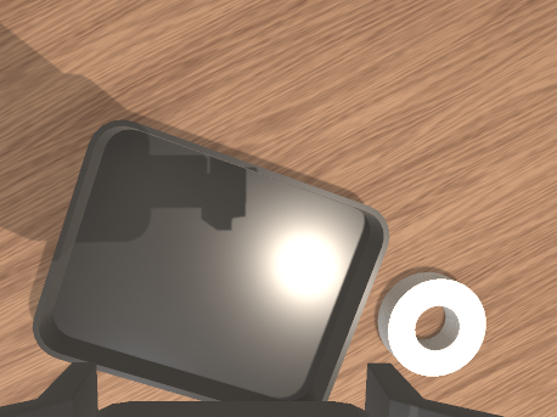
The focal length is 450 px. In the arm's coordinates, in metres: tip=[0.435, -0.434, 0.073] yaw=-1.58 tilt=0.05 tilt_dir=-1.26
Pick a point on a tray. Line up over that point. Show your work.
Tray: pixel (206, 271)
Where the gripper would land: (221, 275)
Offset right in the picture ≈ -0.011 m
Offset up in the picture ≈ 0.003 m
Picture right, in the arm's axes = (cos(yaw), sin(yaw)) = (cos(-1.58), sin(-1.58)) = (-0.009, -1.000)
Picture up, in the arm's axes = (-sin(yaw), cos(yaw)) = (1.000, -0.009)
Move = offset right × picture right + offset up × picture up = -0.011 × (-0.009, -1.000) + 0.003 × (1.000, -0.009) = (0.003, 0.011) m
Goal = tip + move = (0.435, -0.434) + (0.003, 0.011) = (0.438, -0.423) m
Length of the move = √(0.003² + 0.011²) = 0.011 m
Lined up already (within 0.02 m)? 0.011 < 0.02, so yes
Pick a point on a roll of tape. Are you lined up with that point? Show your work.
Roll of tape: pixel (448, 341)
Where the gripper would land: (221, 275)
Offset right in the picture ≈ 0.159 m
Offset up in the picture ≈ -0.046 m
Picture right, in the arm's axes = (cos(yaw), sin(yaw)) = (cos(-1.58), sin(-1.58)) = (-0.009, -1.000)
Picture up, in the arm's axes = (-sin(yaw), cos(yaw)) = (1.000, -0.009)
Move = offset right × picture right + offset up × picture up = 0.159 × (-0.009, -1.000) + (-0.046) × (1.000, -0.009) = (-0.047, -0.159) m
Goal = tip + move = (0.435, -0.434) + (-0.047, -0.159) = (0.388, -0.593) m
Length of the move = √((-0.047)² + (-0.159)²) = 0.166 m
Lined up (within 0.02 m)? 0.166 ≥ 0.02, so no
